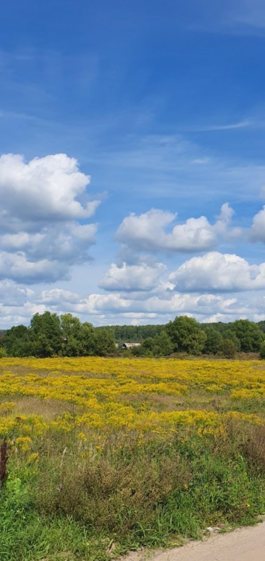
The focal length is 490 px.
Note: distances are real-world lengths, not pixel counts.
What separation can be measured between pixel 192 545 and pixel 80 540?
1.31m

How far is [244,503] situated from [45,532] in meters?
2.82

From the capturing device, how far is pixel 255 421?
11.5 meters

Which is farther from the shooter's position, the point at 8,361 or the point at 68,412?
the point at 8,361

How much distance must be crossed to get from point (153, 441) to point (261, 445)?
5.81ft

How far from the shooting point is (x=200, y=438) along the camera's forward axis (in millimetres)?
8566

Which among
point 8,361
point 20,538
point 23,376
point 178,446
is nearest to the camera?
point 20,538

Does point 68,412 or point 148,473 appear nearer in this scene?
point 148,473

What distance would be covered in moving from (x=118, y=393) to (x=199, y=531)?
16250 mm

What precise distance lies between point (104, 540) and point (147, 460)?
5.19ft

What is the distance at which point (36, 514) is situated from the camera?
219 inches

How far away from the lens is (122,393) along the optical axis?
2235 cm

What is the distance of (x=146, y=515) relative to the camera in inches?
231

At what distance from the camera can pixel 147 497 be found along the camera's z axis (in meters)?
6.09

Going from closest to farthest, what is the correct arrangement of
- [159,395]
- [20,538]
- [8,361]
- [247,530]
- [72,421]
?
[20,538] → [247,530] → [72,421] → [159,395] → [8,361]

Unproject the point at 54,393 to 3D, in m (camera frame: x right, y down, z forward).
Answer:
(-3.17, 4.70, 19.76)

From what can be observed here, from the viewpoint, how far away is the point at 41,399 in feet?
62.9

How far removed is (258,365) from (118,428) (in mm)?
46595

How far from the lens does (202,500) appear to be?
6.45 metres

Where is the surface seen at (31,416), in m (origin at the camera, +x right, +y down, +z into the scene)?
(-2.51, 3.42, 11.98)

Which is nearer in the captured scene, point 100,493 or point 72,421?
point 100,493

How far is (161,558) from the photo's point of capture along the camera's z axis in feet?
17.1

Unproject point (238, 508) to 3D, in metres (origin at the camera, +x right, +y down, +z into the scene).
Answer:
(1.43, 3.09, 6.48)
